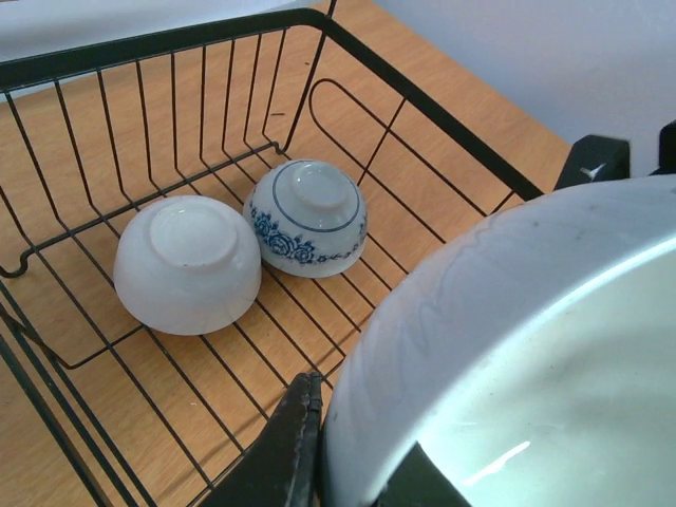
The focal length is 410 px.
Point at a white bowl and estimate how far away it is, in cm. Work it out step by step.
Location: (186, 275)
Endpoints: (114, 265), (260, 265)
Span in the image = 260 - 114 = 146 px
True span ≈ 10.0 cm
Distance = focal length * true span / span in the image = 410 * 10.0 / 146 = 28.1 cm
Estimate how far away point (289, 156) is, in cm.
46.5
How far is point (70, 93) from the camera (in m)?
0.421
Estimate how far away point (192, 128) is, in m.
0.444
